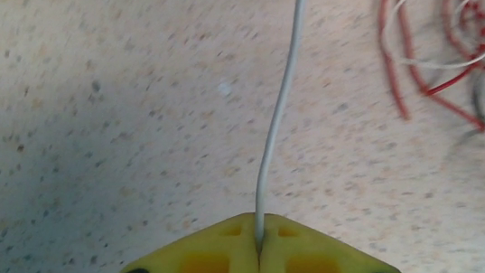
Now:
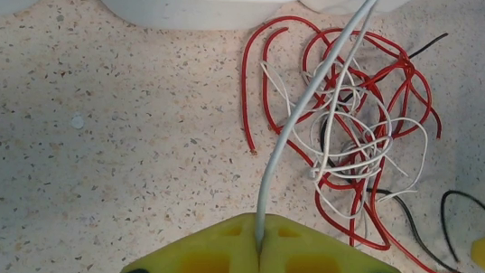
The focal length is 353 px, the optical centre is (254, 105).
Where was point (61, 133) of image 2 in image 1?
[210, 100]
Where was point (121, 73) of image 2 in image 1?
[259, 34]
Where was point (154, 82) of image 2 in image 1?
[294, 43]
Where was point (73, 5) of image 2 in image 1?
out of view
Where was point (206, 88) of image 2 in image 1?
[347, 47]
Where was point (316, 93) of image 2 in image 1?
[464, 48]
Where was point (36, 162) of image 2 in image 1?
[190, 132]
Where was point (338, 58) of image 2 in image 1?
[479, 9]
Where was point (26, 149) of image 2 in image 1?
[179, 119]
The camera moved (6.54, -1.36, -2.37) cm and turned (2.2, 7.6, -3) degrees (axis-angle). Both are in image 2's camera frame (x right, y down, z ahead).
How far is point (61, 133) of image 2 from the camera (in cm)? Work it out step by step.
In image 1: (210, 100)
Lens distortion: small
Without the rotation = (210, 100) rotated by (-2.2, -7.6, 3) degrees = (161, 110)
Disparity in x = 161 - 61 = 100 px
Pixels from centre = 161 - 254 = -93 px
Depth = (focal length * move right - pixels from centre * move ahead) / disparity = (353 * 6.54 - (-93) * (-2.37)) / 100 = (2308.62 - 220.41) / 100 = 2088.21 / 100 = 20.9 cm
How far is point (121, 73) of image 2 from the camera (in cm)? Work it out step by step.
In image 1: (259, 34)
Lens distortion: small
Without the rotation = (259, 34) rotated by (-2.2, -7.6, 3) degrees = (215, 47)
Disparity in x = 215 - 121 = 94 px
Pixels from centre = 215 - 254 = -39 px
Depth = (focal length * move right - pixels from centre * move ahead) / disparity = (353 * 6.54 - (-39) * (-2.37)) / 94 = (2308.62 - 92.43) / 94 = 2216.19 / 94 = 23.6 cm
